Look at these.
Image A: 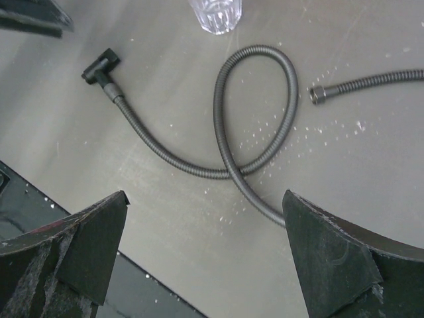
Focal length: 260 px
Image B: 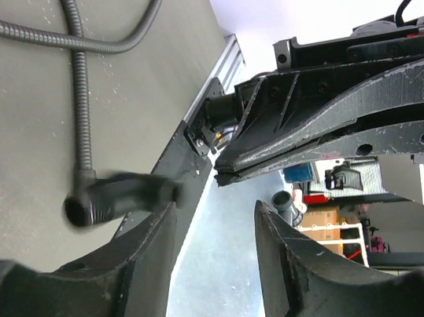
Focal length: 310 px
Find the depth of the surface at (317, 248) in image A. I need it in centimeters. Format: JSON {"result_cm": 10.3}
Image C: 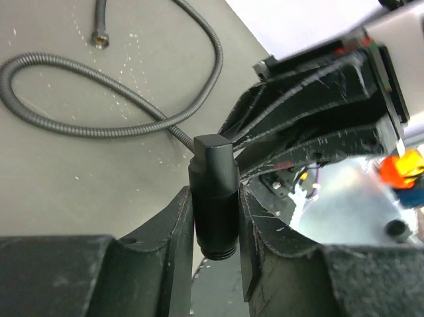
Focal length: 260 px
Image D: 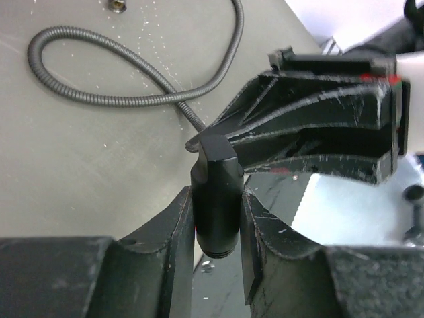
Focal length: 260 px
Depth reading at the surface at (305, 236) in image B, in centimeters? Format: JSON {"result_cm": 9.8}
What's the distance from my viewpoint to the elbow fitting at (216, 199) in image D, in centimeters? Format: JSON {"result_cm": 11.8}
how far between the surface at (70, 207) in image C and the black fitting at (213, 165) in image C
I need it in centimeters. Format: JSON {"result_cm": 23.4}
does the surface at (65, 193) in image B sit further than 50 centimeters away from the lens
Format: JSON {"result": false}
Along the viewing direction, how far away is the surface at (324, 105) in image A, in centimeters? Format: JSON {"result_cm": 34.9}
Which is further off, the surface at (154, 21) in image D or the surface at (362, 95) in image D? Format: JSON {"result": "surface at (154, 21) in image D"}
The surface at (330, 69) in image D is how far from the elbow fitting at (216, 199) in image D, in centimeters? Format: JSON {"result_cm": 11.6}
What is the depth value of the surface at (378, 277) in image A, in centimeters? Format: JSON {"result_cm": 6.7}
